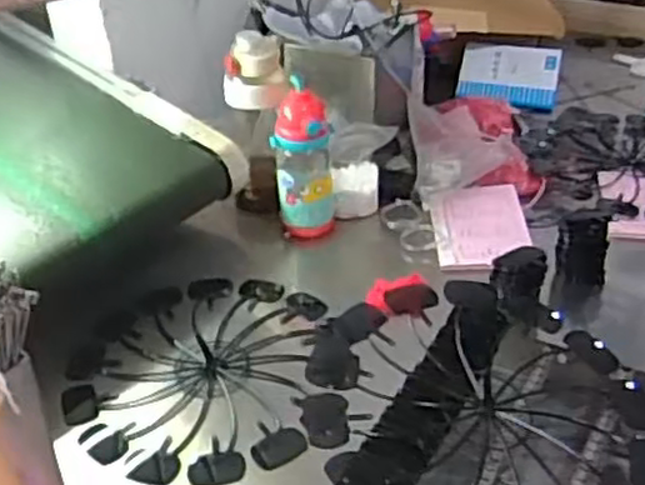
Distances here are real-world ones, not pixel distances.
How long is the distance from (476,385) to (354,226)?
46.2 centimetres

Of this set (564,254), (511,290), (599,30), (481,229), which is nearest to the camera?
(511,290)

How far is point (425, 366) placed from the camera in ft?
2.62

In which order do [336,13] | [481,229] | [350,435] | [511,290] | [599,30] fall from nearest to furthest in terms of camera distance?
1. [350,435]
2. [511,290]
3. [481,229]
4. [336,13]
5. [599,30]

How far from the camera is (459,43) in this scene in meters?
1.51

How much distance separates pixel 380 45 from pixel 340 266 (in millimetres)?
340

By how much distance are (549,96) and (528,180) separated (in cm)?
32.2

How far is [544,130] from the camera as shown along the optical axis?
1.39m

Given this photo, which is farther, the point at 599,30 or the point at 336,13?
the point at 599,30

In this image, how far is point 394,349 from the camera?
0.81 metres

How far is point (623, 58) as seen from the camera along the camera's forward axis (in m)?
1.63

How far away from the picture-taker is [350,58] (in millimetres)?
1220

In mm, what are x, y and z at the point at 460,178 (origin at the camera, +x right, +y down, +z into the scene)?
(202, -94, 1218)

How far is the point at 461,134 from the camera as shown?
1.31m

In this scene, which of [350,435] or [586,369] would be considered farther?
[586,369]

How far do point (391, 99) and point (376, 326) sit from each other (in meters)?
0.57

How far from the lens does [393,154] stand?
1.34 m

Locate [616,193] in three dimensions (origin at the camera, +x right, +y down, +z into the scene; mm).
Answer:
(425, -71, 1206)

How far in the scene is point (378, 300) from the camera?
103.8cm

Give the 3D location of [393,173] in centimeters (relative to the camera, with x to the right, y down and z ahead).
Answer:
(10.9, -10.7, 129.0)

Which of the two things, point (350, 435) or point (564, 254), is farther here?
point (564, 254)

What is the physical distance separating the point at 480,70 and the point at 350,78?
0.33 meters

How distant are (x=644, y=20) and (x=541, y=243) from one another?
0.76 m
